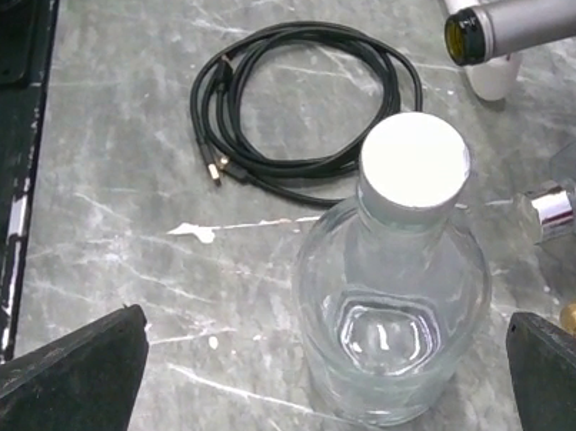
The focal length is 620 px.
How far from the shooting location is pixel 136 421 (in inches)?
15.60

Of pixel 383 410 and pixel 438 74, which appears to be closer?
pixel 383 410

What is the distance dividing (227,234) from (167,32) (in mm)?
201

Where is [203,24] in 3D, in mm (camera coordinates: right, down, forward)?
(-70, -161, 543)

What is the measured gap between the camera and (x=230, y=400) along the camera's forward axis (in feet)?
1.299

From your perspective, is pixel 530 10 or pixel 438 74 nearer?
pixel 530 10

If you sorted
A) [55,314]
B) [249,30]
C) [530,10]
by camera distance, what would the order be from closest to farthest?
[530,10] < [55,314] < [249,30]

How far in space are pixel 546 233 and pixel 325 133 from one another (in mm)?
195

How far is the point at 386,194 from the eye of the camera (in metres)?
0.179

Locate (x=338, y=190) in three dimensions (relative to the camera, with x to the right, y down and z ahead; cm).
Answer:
(3.8, -1.8, 45.7)

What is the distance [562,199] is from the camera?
34.7 centimetres

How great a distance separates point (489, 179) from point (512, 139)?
0.133 feet

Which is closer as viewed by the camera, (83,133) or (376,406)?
(376,406)

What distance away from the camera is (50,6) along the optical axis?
0.564 metres

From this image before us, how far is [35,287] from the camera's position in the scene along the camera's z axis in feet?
1.466

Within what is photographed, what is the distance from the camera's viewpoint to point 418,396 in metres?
0.309

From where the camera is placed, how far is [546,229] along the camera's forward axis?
0.345m

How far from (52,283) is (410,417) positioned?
262mm

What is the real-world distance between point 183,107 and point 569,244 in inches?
12.22

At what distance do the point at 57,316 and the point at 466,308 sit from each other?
294 mm

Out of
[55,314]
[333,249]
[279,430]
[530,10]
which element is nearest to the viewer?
[333,249]

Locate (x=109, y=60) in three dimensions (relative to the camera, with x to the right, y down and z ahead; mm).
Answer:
(-146, -127, 535)

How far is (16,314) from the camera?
17.28 inches
